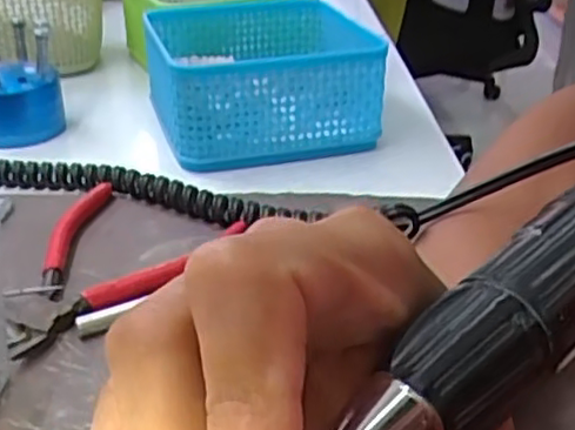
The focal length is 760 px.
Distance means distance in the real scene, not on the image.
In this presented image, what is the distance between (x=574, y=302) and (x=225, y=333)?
0.258 ft

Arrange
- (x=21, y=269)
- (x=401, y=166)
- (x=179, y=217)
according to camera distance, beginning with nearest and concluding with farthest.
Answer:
(x=21, y=269) < (x=179, y=217) < (x=401, y=166)

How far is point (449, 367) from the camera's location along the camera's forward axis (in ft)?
0.477

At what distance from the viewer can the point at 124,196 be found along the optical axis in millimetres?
405

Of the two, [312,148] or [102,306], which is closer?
[102,306]

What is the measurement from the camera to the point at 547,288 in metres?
0.159

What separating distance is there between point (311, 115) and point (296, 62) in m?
0.034

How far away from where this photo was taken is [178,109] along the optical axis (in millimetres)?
422

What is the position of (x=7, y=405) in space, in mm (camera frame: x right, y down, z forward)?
(-98, 67, 265)

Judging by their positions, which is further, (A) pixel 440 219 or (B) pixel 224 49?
(B) pixel 224 49

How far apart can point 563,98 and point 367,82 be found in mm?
116

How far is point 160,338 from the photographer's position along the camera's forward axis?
13.5 cm

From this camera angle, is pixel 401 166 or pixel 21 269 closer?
pixel 21 269

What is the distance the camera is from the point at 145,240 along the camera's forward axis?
1.199 ft

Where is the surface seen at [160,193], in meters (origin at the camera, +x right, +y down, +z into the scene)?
(-0.067, -0.011, 0.397)

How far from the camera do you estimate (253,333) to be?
12.4cm

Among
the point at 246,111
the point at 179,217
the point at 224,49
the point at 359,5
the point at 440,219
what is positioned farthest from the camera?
the point at 359,5

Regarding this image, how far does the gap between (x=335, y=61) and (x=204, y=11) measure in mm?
141

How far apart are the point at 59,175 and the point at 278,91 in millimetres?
130

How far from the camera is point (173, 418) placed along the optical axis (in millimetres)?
130

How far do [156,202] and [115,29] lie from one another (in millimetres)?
435

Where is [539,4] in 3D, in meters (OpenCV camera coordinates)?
(0.591, -0.496, 1.796)

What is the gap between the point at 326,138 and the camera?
45.1cm
